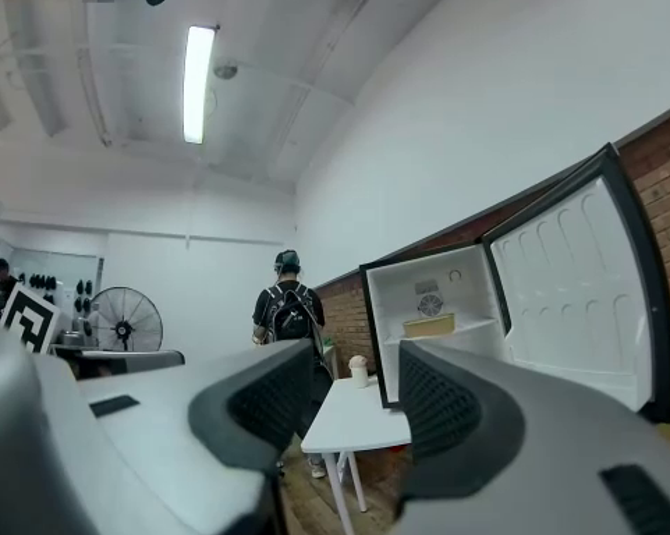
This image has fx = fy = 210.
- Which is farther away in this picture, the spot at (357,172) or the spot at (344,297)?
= spot at (344,297)
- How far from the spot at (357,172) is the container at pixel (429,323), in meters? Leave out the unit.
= 1.51
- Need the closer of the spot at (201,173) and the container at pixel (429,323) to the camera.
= container at pixel (429,323)
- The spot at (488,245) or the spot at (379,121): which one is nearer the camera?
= spot at (488,245)
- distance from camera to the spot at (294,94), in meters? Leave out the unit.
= 1.67
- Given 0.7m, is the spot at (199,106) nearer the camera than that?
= no
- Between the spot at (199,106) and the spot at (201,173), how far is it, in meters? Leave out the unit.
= 1.28
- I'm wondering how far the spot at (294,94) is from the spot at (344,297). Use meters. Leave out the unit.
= 2.15
